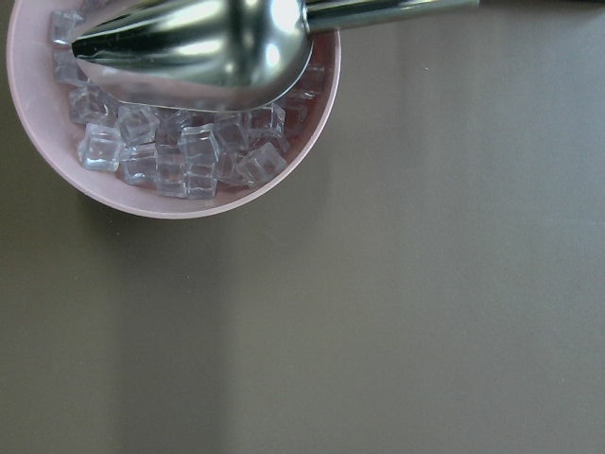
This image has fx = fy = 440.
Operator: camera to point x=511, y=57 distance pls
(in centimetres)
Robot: 36.4 centimeters.
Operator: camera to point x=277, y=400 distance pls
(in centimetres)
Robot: 35.5 centimeters.
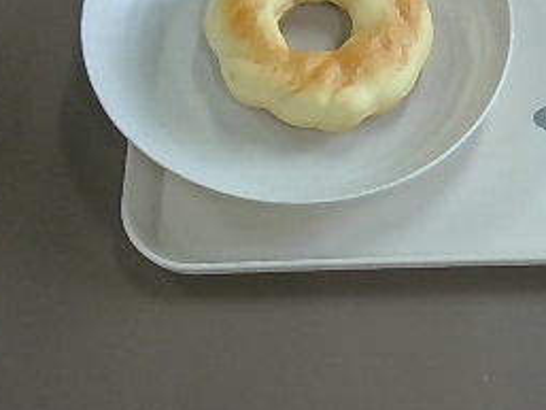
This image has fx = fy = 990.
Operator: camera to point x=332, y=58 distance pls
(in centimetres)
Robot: 44.8 centimeters.
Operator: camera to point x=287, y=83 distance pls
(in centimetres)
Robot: 44.1 centimeters.
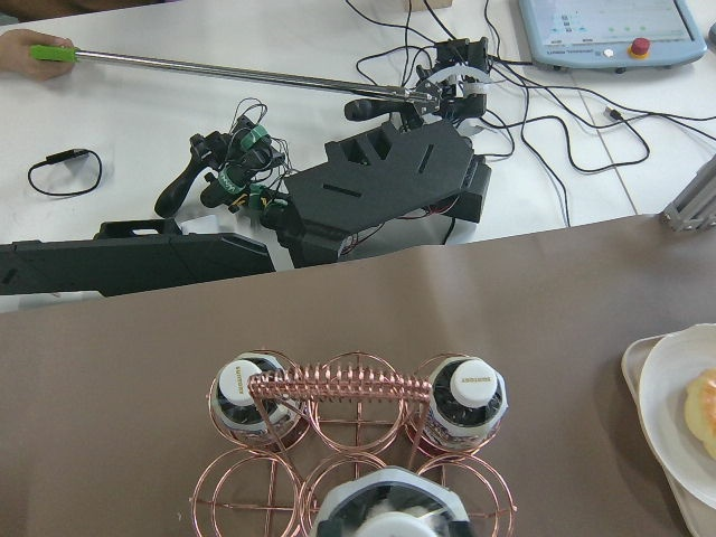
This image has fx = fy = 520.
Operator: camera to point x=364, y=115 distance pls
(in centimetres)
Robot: 81.1 centimeters.
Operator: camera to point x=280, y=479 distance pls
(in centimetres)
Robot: 53.9 centimeters.
